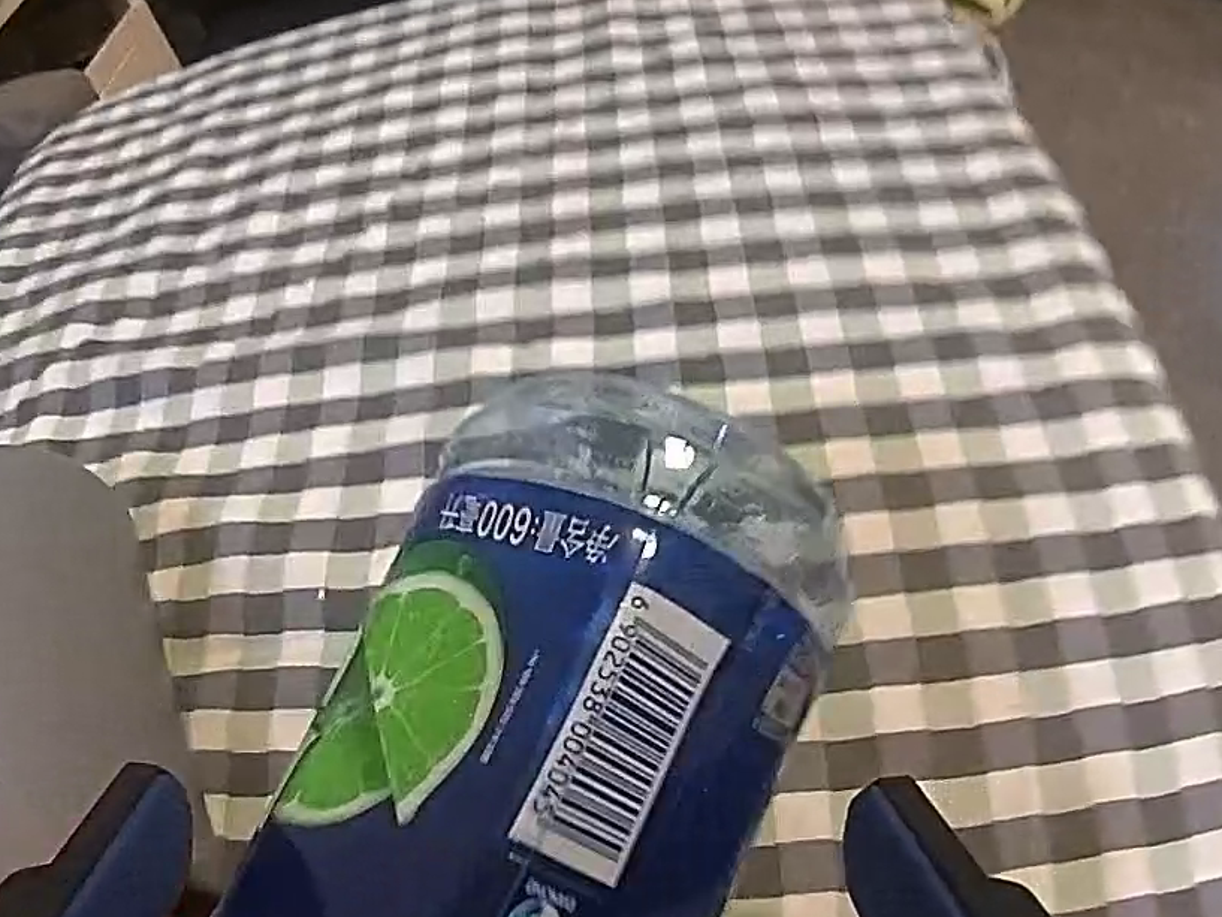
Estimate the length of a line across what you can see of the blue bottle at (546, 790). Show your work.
Real size ≈ 6.0 cm
Edge pixels: (333, 684), (731, 883)
Size in the image = √((731 - 333)² + (883 - 684)²) = 445 px
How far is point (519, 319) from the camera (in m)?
0.23
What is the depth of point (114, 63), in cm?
105.8
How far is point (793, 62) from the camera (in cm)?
26.6
